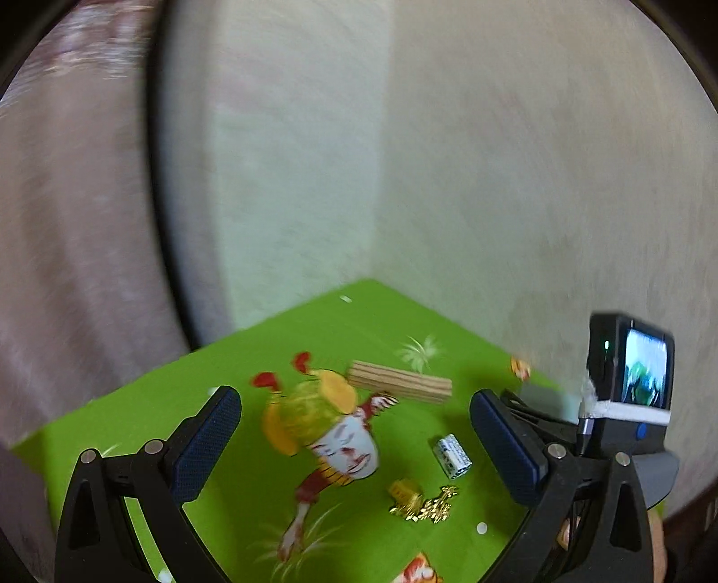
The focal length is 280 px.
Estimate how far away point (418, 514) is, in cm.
16.5
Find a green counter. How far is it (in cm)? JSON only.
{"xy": [251, 453], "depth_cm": 20.0}
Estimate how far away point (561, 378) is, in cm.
26.8
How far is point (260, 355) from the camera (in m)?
0.294
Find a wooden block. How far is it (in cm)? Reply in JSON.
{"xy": [399, 388], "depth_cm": 26.0}
